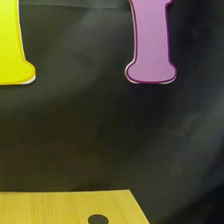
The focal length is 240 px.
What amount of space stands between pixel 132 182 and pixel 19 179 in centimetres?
33.3

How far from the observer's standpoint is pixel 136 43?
550mm

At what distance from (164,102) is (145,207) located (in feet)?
1.259

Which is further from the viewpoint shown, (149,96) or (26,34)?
(149,96)

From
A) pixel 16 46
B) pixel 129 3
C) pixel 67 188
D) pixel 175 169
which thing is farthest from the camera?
pixel 175 169

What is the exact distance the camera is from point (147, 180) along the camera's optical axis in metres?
0.698

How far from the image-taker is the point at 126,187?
2.257ft

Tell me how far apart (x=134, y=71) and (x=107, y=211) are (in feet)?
1.304

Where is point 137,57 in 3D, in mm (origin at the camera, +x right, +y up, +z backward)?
(71, 141, -557)

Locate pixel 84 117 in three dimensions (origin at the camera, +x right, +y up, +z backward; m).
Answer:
(-0.065, -0.015, -0.561)

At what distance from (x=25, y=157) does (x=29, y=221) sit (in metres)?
0.181

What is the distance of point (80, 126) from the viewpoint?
56.6cm

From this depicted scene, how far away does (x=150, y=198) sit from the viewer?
730 mm

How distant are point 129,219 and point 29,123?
0.376 meters

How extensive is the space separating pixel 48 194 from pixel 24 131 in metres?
0.231

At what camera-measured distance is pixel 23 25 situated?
1.524 ft

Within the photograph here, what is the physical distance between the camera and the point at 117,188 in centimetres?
68.1

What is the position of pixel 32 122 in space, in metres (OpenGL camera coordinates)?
(-0.182, -0.027, -0.519)

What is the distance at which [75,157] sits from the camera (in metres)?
0.594

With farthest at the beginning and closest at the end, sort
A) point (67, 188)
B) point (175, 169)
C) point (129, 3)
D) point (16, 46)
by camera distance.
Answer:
1. point (175, 169)
2. point (67, 188)
3. point (129, 3)
4. point (16, 46)

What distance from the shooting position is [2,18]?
0.447 meters

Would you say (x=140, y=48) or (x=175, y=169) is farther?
(x=175, y=169)

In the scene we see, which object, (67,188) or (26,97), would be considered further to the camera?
(67,188)
